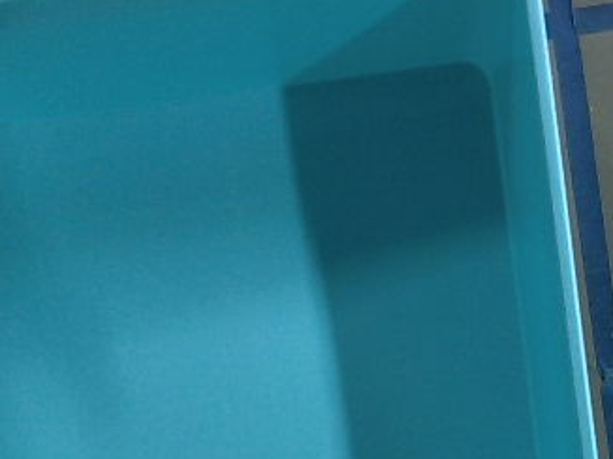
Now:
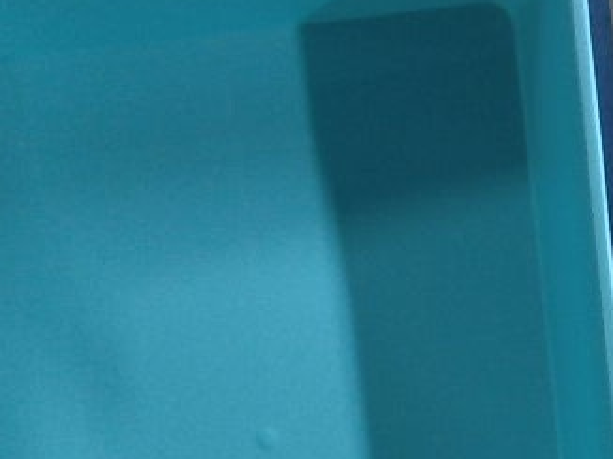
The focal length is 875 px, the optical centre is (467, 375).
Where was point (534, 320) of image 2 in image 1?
[516, 365]
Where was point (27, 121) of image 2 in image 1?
[23, 180]
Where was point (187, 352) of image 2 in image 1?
[179, 401]
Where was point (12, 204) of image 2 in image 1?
[9, 260]
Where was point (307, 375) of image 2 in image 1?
[295, 421]
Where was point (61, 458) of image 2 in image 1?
out of view
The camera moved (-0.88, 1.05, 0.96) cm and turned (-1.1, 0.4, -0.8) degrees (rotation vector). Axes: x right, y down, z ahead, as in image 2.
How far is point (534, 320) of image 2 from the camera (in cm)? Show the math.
Match in image 1: (516, 365)
Lens distortion: small
With the camera's turn undone = (516, 365) rotated by (1.1, -0.4, 0.8) degrees = (510, 349)
Disparity in y = 349 - 320 = 29 px
Pixels from centre = 349 - 375 = -26 px
Depth = (focal length × move down - pixels from centre × move ahead) / disparity = (875 × 1.05 - (-26) × 0.96) / 29 = (918.75 - (-24.96)) / 29 = 943.71 / 29 = 32.5 cm
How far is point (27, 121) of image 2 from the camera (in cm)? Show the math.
Match in image 1: (23, 180)
Lens distortion: small
With the camera's turn undone = (23, 180) rotated by (1.1, -0.4, 0.8) degrees = (16, 155)
Disparity in y = 155 - 121 = 34 px
Pixels from centre = 155 - 375 = -220 px
Depth = (focal length × move down - pixels from centre × move ahead) / disparity = (875 × 1.05 - (-220) × 0.96) / 34 = (918.75 - (-211.2)) / 34 = 1129.95 / 34 = 33.2 cm
